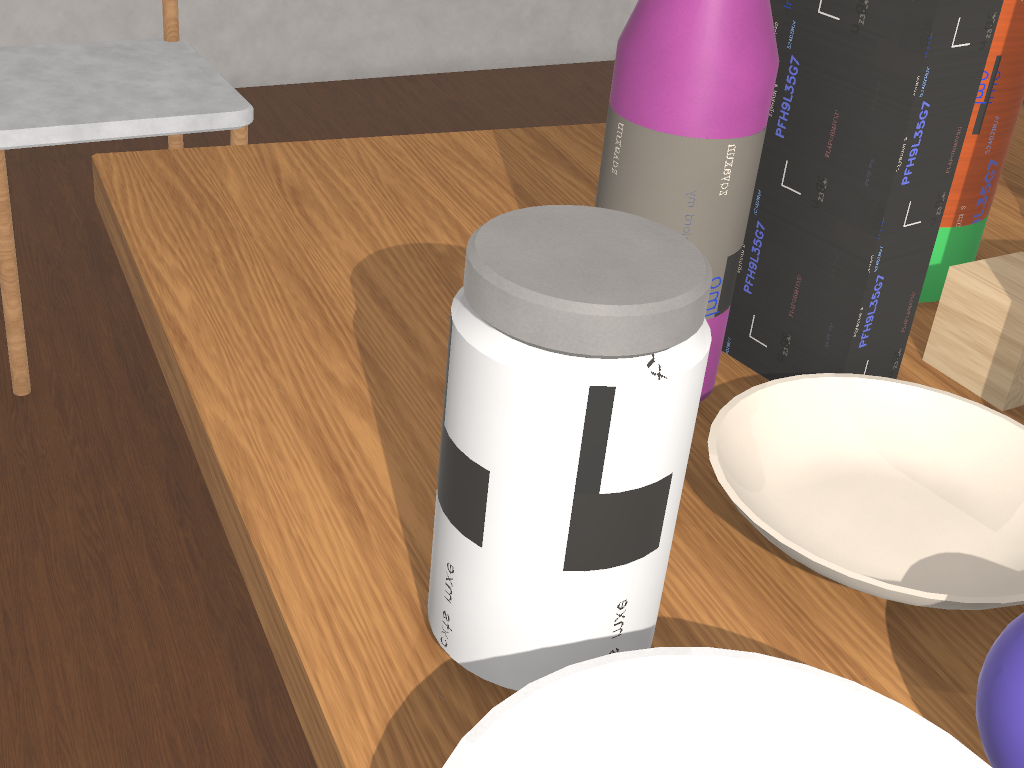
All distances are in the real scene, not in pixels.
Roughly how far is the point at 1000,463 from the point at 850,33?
0.557ft

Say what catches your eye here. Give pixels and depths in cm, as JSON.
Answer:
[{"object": "jar", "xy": [564, 437], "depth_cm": 32.8}]

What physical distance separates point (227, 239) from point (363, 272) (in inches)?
2.81

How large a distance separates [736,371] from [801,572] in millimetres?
136

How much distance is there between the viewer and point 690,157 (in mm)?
470

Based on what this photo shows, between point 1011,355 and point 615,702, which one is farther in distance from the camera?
point 1011,355

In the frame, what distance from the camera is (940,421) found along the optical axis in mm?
505

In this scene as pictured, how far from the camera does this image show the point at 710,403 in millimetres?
533

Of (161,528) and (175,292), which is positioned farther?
(161,528)

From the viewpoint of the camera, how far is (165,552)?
1.85 metres

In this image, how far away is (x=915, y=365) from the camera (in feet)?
1.90

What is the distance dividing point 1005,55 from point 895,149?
0.470 feet

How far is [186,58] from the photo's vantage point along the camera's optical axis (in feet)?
7.56

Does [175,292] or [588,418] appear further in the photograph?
[175,292]

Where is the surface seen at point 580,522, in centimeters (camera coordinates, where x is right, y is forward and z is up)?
(1.8, 34.1, -3.6)

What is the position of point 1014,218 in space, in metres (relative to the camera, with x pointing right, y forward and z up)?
(0.288, 0.745, 0.095)

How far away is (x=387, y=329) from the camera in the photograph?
562 mm

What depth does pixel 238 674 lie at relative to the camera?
1654 millimetres
